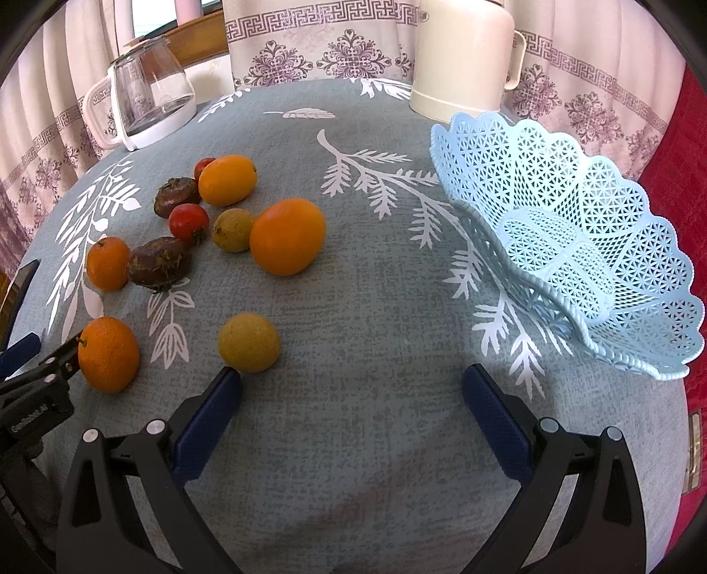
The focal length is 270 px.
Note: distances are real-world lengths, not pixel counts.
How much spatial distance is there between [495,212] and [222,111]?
16.48 inches

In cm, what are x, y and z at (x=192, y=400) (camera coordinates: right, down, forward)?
(-5.4, 3.8, 7.6)

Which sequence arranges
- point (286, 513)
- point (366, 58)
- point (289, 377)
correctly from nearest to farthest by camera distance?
point (286, 513) → point (289, 377) → point (366, 58)

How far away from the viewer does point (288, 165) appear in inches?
8.06

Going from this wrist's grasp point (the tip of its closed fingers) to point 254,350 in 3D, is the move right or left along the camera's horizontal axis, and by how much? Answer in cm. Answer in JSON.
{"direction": "left", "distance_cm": 3.9}

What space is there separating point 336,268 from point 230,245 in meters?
0.063

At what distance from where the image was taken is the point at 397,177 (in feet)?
0.621

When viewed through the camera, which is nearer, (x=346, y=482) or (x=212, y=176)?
(x=346, y=482)

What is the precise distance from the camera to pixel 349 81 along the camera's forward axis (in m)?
0.361

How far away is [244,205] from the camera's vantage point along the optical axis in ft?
0.586

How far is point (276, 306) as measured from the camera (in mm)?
130

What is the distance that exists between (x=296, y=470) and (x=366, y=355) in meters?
0.057

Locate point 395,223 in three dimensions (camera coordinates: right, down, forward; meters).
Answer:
(0.027, -0.041, 0.160)

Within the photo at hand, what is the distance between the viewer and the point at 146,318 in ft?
0.419

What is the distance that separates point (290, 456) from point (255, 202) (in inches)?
6.42

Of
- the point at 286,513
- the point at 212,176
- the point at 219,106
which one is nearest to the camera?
the point at 286,513

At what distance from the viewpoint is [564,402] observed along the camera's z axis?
0.092 metres

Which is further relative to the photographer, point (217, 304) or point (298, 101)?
point (298, 101)

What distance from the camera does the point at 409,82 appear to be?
36.7 cm

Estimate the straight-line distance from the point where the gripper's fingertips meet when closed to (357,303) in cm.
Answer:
3.0

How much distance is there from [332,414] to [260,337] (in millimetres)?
42

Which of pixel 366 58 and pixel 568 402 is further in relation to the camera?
pixel 366 58

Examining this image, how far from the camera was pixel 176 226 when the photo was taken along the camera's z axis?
14.5 centimetres

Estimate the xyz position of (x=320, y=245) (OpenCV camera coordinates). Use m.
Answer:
(-0.015, -0.023, 0.134)

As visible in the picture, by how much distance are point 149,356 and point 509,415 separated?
0.165m

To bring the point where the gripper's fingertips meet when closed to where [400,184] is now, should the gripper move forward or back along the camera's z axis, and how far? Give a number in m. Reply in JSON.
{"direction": "forward", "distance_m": 0.055}

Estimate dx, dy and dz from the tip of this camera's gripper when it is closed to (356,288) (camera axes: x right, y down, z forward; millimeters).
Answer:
(2, -37, 5)
